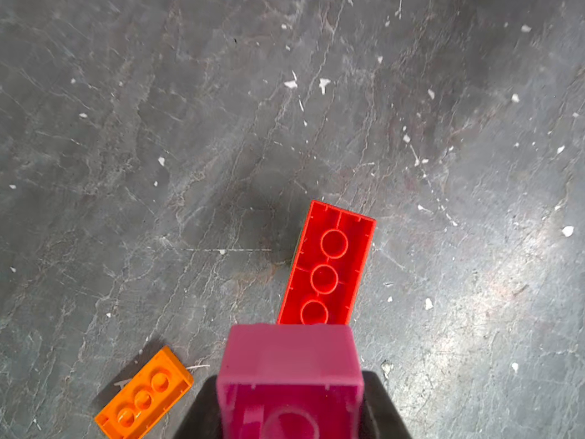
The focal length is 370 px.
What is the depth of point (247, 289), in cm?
27.0
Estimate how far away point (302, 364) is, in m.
0.076
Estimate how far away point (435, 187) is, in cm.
27.1
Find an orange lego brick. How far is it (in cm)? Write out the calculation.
Location: (145, 399)
Opposite edges: (109, 437), (180, 363)
Span in pixels = √((180 - 109)² + (437 - 363)²) = 103 px
Physical span ≈ 6.9 cm
Distance = focal length · physical span / span in pixels = 370 · 6.9 / 103 = 24.8 cm
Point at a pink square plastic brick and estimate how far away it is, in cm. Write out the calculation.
Location: (290, 376)
Opposite edges: (221, 411), (359, 413)
Span in pixels = √((359 - 221)² + (413 - 411)²) = 138 px
Physical span ≈ 2.8 cm
Distance = focal length · physical span / span in pixels = 370 · 2.8 / 138 = 7.5 cm
